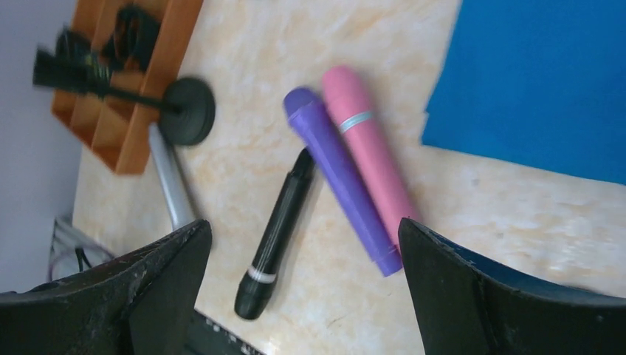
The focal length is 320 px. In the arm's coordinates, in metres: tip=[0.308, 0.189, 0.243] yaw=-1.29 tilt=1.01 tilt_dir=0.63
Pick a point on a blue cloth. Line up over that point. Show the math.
Blue cloth: at (527, 107)
Spot straight below the gripper: (400, 209)
Error right in the picture ≈ 0.112 m
Error up in the picture ≈ 0.093 m
Picture right, in the arm's axes = (cos(yaw), sin(yaw)) = (cos(-1.29), sin(-1.29)) = (0.277, -0.961)
Picture up, in the arm's axes = (-sin(yaw), cos(yaw)) = (0.961, 0.277)
Move = error right × picture right + error up × picture up = 0.112 × (0.277, -0.961) + 0.093 × (0.961, 0.277) = (0.120, -0.082) m
New position = tip + move = (0.308, 0.189) + (0.120, -0.082) = (0.428, 0.107) m
Distance to move = √(0.120² + (-0.082)²) = 0.145 m
Already lined up (within 0.02 m)? 0.145 ≥ 0.02, so no
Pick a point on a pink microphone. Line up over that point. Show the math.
Pink microphone: at (346, 97)
Spot straight below the gripper: (400, 209)
Error right in the picture ≈ -0.052 m
Error up in the picture ≈ 0.117 m
Picture right, in the arm's axes = (cos(yaw), sin(yaw)) = (cos(-1.29), sin(-1.29)) = (0.277, -0.961)
Picture up, in the arm's axes = (-sin(yaw), cos(yaw)) = (0.961, 0.277)
Move = error right × picture right + error up × picture up = -0.052 × (0.277, -0.961) + 0.117 × (0.961, 0.277) = (0.098, 0.082) m
New position = tip + move = (0.308, 0.189) + (0.098, 0.082) = (0.406, 0.271) m
Distance to move = √(0.098² + 0.082²) = 0.128 m
Already lined up (within 0.02 m)? 0.128 ≥ 0.02, so no
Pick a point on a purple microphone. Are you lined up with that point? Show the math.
Purple microphone: at (309, 121)
Spot straight below the gripper: (400, 209)
Error right in the picture ≈ -0.096 m
Error up in the picture ≈ 0.095 m
Picture right, in the arm's axes = (cos(yaw), sin(yaw)) = (cos(-1.29), sin(-1.29)) = (0.277, -0.961)
Picture up, in the arm's axes = (-sin(yaw), cos(yaw)) = (0.961, 0.277)
Move = error right × picture right + error up × picture up = -0.096 × (0.277, -0.961) + 0.095 × (0.961, 0.277) = (0.065, 0.119) m
New position = tip + move = (0.308, 0.189) + (0.065, 0.119) = (0.373, 0.308) m
Distance to move = √(0.065² + 0.119²) = 0.136 m
Lined up (within 0.02 m)? 0.136 ≥ 0.02, so no
